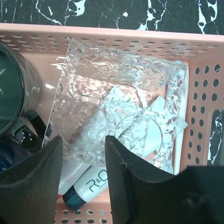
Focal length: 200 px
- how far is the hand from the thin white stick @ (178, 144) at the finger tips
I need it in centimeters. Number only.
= 16.3
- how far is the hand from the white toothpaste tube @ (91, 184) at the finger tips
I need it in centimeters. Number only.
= 10.9
